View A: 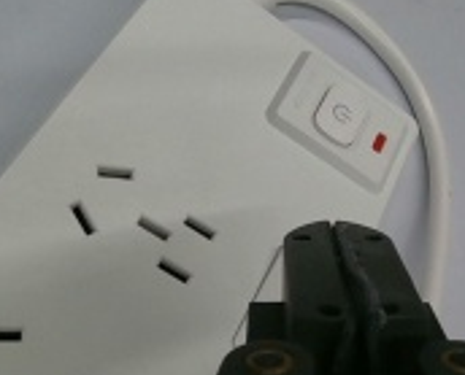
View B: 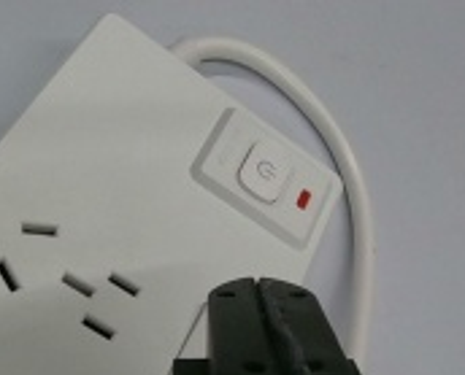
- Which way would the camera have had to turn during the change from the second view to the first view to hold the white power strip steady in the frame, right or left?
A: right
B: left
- A: right
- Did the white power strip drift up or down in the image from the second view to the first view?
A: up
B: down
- A: up
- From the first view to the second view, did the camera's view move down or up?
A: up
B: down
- A: up
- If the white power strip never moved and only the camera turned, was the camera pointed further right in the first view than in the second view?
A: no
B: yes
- A: no
